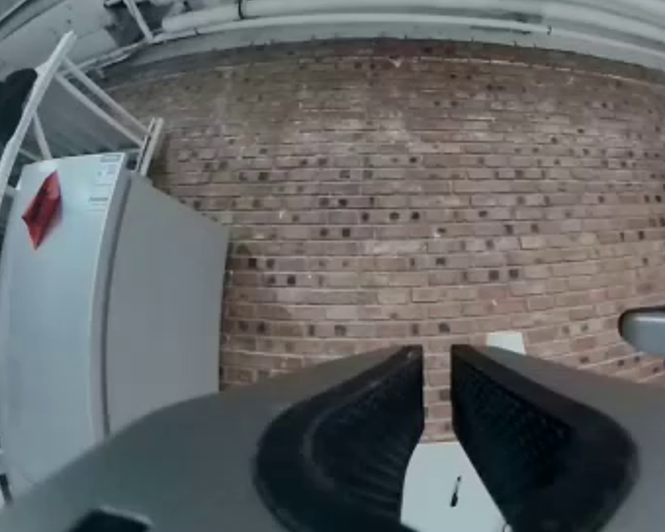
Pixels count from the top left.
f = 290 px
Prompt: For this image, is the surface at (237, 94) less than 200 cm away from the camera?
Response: Yes.

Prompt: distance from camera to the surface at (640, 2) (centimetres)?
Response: 51.6 cm.

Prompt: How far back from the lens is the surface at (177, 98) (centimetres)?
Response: 145.3 cm.

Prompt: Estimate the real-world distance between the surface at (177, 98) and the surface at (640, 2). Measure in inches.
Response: 98.5 in.

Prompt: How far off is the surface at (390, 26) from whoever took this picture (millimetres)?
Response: 1191 mm.

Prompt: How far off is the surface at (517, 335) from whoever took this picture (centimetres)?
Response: 82.1 cm.

